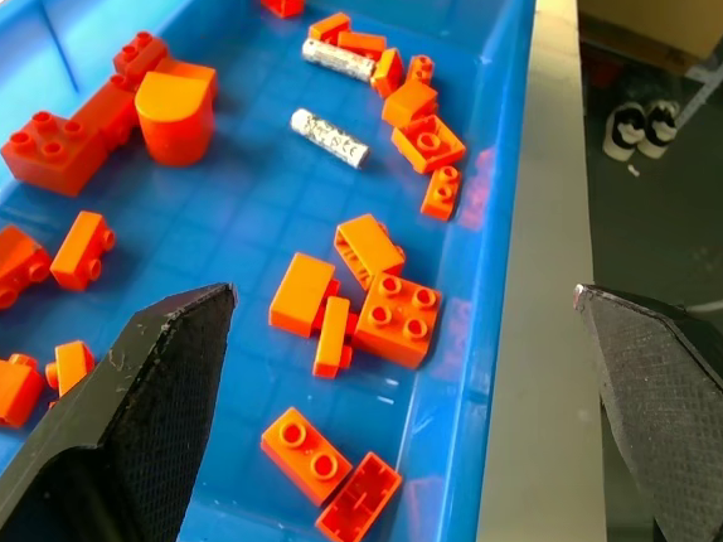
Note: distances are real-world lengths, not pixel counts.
**Please determine how far apart the spot at (508, 95) and the spot at (426, 17) are. No need to be exact. Reply in plain English.**
roughly 132 mm

**What is the depth value of the spot at (142, 155)? No need to be exact. Reply in plain English.**
242 mm or so.

**I want to know how far the spot at (145, 343) is from the camera. No need to be exact. Reply in plain English.**
The camera is 69 mm from the spot at (145, 343).

